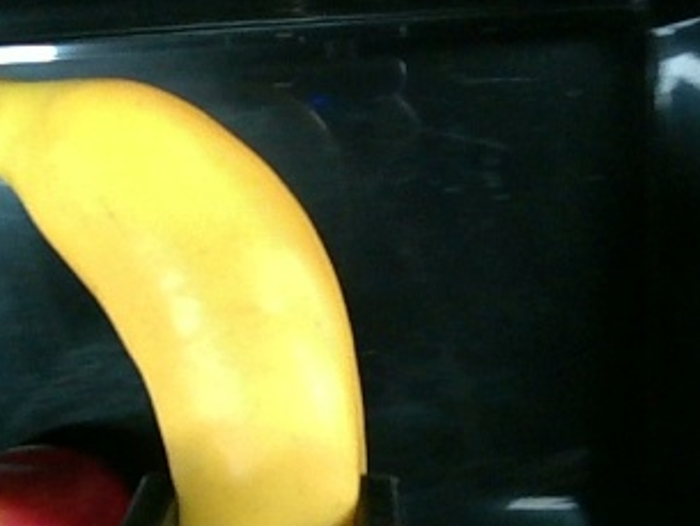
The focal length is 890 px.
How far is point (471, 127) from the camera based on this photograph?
0.983 feet

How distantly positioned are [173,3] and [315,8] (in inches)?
2.00

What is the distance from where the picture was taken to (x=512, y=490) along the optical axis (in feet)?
1.082

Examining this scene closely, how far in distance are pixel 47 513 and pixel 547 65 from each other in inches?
8.40

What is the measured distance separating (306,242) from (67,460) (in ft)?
0.605

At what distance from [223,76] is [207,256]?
6.55 inches

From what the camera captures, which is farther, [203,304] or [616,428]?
[616,428]

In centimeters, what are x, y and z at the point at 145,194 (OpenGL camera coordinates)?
(-3.3, 1.1, -14.1)

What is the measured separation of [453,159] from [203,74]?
89 millimetres

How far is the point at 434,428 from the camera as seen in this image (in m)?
0.323

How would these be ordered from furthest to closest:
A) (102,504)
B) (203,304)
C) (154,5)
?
(102,504), (154,5), (203,304)

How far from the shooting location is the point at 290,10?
272 millimetres

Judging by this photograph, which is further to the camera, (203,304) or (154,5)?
(154,5)

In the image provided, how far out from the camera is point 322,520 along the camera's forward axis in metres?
0.145

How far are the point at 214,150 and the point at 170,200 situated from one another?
0.012m

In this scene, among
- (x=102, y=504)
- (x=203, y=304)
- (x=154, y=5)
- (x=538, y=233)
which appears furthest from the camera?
(x=538, y=233)

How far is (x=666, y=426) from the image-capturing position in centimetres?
31.6

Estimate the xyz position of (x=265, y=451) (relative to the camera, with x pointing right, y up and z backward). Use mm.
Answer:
(-14, -30, -143)

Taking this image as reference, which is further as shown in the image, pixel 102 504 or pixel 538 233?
pixel 538 233

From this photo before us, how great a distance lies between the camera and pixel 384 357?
1.039 ft

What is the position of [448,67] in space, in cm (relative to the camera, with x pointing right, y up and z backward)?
(3.3, 6.5, -29.5)

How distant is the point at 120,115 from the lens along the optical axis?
14.5 centimetres

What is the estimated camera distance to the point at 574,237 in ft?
1.014
